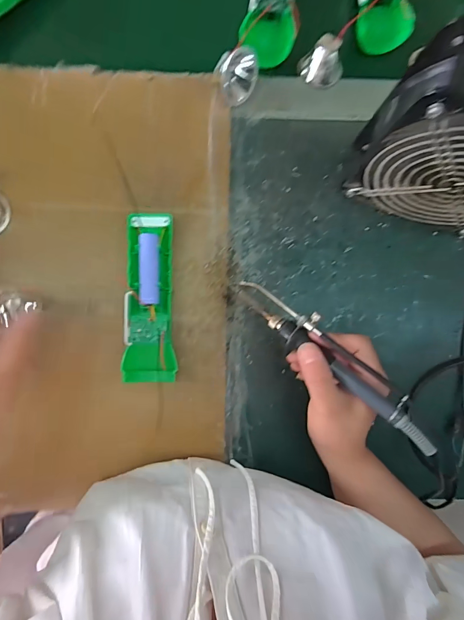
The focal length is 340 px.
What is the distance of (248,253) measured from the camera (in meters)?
0.357

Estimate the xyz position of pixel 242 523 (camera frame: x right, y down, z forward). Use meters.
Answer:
(0.007, 0.157, 0.236)

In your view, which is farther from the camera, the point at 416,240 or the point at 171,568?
the point at 416,240

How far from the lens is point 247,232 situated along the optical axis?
357 mm

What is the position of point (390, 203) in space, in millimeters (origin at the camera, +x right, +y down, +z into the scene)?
(149, -98, 347)

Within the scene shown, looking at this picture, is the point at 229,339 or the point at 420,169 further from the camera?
the point at 229,339

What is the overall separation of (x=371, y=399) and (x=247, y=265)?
0.172m

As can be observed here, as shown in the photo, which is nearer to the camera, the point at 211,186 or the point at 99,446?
the point at 99,446

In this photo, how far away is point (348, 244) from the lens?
36.3cm

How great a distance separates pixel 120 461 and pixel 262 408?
0.150 metres

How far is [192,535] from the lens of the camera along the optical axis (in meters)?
0.221

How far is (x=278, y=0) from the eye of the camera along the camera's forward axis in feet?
1.127

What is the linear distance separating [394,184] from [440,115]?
0.268 feet

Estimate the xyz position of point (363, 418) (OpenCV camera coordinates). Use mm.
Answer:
(105, 90, 276)

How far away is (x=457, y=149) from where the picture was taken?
0.255 meters

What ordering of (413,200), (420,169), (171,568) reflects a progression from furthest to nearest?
1. (413,200)
2. (420,169)
3. (171,568)

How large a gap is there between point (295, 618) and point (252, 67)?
1.391 feet

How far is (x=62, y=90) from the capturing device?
1.116 ft

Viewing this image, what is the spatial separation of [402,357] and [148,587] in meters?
0.302

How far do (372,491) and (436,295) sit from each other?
204 millimetres

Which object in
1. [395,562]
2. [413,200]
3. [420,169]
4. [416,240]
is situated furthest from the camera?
[416,240]

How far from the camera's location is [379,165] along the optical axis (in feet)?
0.981

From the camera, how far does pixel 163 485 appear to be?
26.4 centimetres
